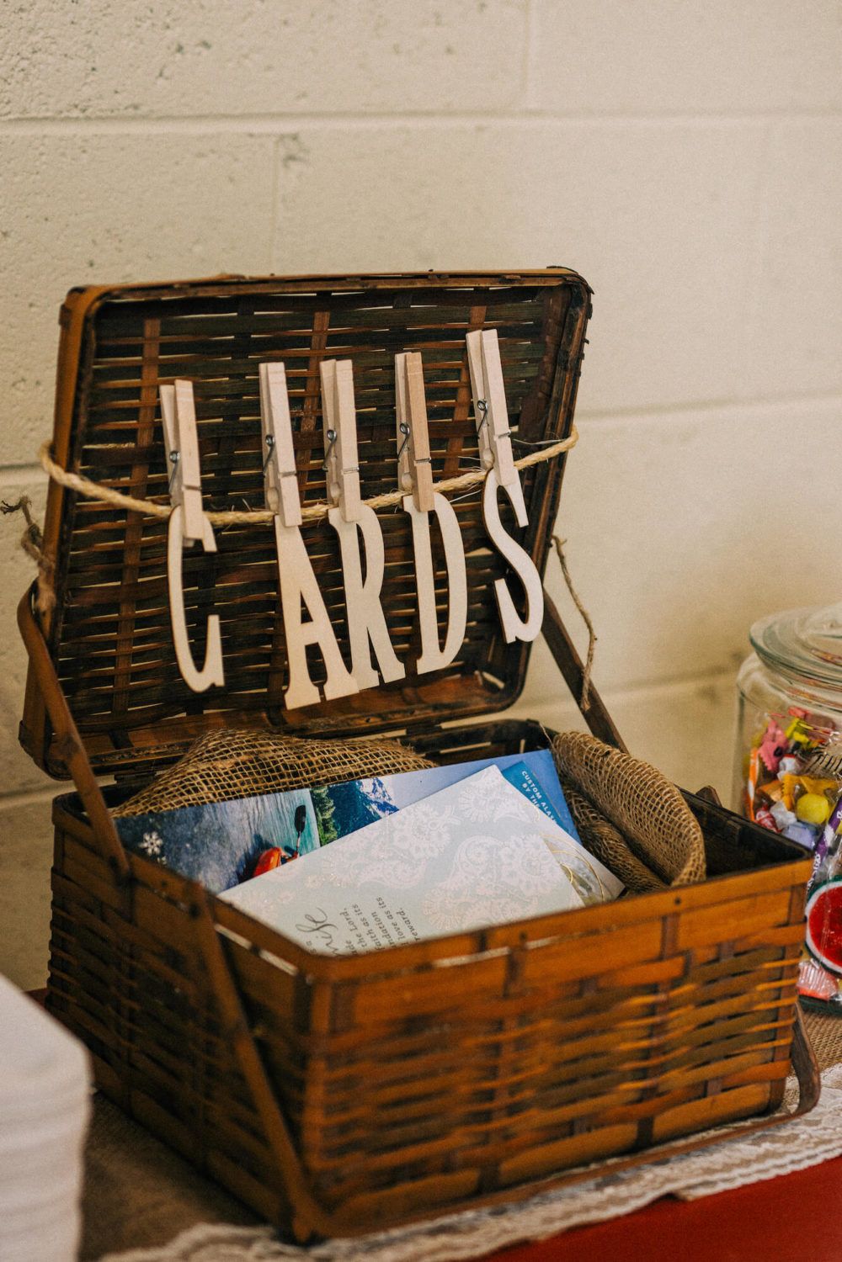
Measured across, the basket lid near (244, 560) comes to 11.8 in.
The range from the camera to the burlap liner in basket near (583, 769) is 35.6 in.
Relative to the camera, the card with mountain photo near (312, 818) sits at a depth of 33.6 in.
